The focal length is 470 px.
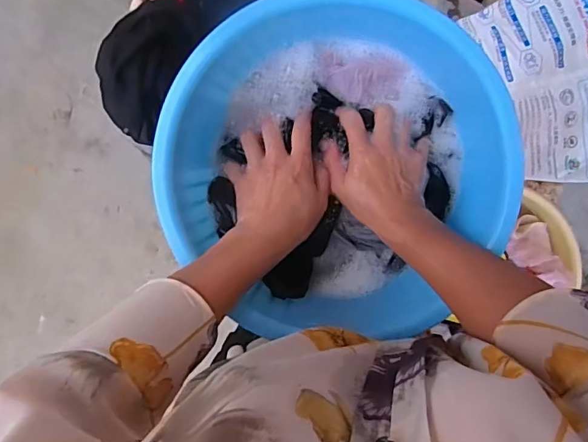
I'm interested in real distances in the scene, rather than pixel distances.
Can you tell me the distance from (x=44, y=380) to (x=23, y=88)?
4.526ft

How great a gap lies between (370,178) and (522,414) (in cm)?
29.6

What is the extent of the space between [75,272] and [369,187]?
1.269 metres

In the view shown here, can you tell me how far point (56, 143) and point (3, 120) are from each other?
0.158 meters

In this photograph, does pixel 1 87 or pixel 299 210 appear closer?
pixel 299 210

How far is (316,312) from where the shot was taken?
1.676 feet

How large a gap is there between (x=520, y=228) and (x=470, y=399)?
0.789 meters

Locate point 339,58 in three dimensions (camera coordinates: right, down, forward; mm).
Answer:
(53, -183, 519)

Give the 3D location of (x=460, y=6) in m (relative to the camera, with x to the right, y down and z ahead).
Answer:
(0.360, -0.463, 0.956)

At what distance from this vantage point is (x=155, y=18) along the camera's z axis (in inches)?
34.67

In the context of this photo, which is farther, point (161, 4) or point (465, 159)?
point (161, 4)

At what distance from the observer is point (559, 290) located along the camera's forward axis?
0.347 meters

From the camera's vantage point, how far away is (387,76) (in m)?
0.521

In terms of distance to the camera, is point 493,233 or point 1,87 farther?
point 1,87

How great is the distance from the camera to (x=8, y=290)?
153.0cm

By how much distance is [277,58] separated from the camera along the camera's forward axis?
0.509 metres

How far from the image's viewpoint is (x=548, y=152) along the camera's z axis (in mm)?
769

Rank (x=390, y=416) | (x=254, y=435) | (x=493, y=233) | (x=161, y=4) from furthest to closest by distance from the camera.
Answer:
1. (x=161, y=4)
2. (x=493, y=233)
3. (x=390, y=416)
4. (x=254, y=435)

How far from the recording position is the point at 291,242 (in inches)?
18.97

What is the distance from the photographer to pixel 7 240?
1.522 metres

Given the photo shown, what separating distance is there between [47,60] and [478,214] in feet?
4.644

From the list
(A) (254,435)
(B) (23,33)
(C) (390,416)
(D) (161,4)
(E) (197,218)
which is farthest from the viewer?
(B) (23,33)

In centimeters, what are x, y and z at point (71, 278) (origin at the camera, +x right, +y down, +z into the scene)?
(-64.8, 16.4, 151.8)
